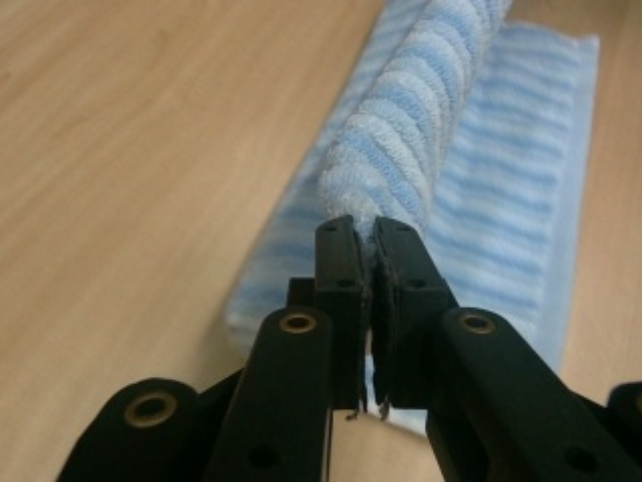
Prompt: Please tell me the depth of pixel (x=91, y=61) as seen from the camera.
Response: 26.8 cm

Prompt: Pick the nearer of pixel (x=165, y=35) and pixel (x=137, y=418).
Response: pixel (x=137, y=418)

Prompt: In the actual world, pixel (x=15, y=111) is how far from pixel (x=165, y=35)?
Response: 10.0 cm

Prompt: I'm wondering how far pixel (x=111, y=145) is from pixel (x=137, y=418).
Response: 21.6 cm

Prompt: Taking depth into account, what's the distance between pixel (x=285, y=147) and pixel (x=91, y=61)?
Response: 13.9 cm

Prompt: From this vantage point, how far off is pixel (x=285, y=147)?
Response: 24.0 cm

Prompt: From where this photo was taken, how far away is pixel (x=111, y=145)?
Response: 23.8 cm

